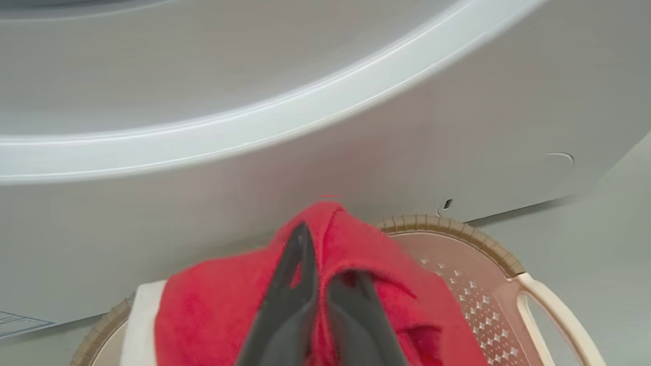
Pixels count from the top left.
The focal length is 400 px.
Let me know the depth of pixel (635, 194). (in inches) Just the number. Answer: 18
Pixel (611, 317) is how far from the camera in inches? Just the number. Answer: 15
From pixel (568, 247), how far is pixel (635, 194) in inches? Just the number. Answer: 5
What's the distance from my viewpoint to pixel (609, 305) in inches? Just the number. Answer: 16
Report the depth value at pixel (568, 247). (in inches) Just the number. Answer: 17
